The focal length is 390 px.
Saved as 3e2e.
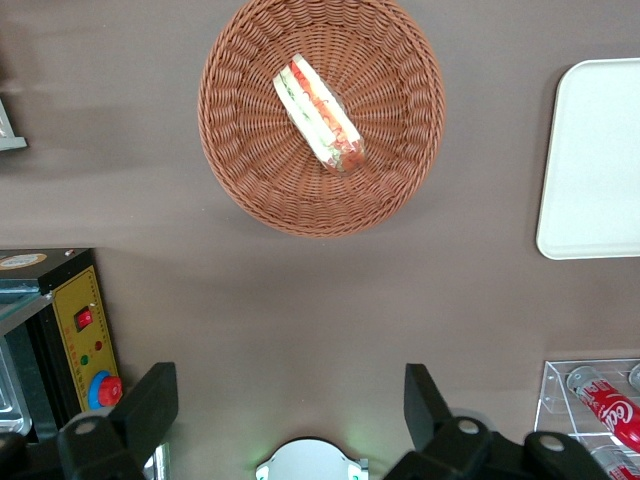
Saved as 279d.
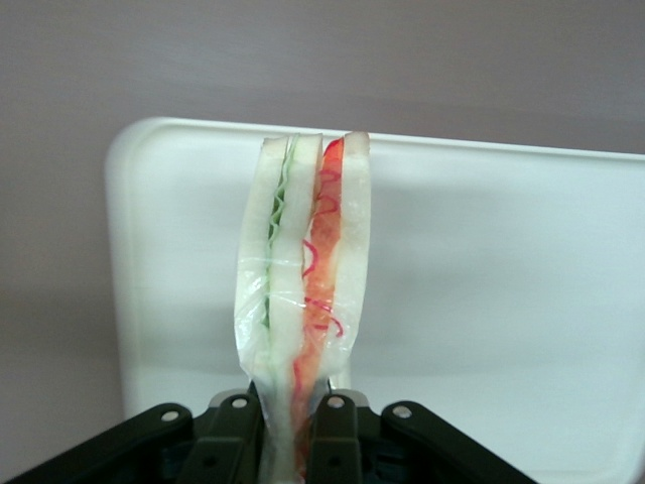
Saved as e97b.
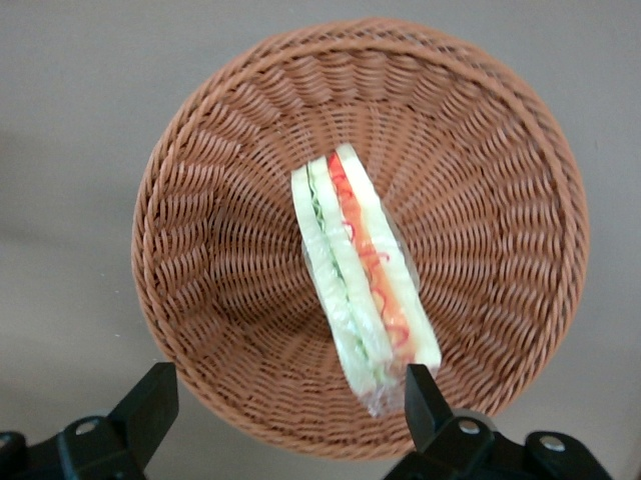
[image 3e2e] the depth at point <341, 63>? 18.8 in
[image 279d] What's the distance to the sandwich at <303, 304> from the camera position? 5.4 in
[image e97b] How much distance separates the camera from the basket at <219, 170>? 10.9 in
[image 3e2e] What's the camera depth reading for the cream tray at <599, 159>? 20.6 in
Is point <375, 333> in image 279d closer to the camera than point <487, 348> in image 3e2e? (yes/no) yes
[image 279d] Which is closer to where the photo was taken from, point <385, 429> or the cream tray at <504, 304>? point <385, 429>
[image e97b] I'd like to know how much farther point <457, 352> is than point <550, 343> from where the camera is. 1.8 in
